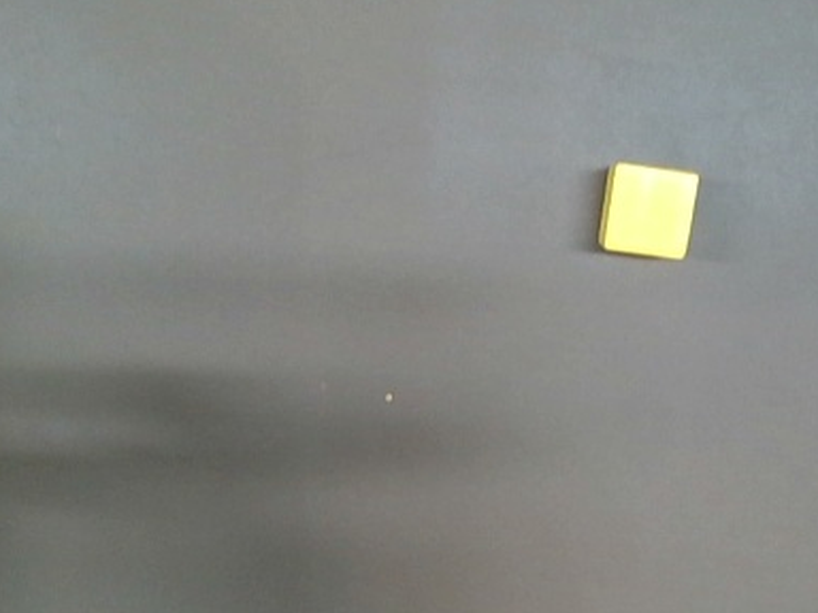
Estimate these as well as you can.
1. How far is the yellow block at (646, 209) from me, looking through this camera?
48.0 cm
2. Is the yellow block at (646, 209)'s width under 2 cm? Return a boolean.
false
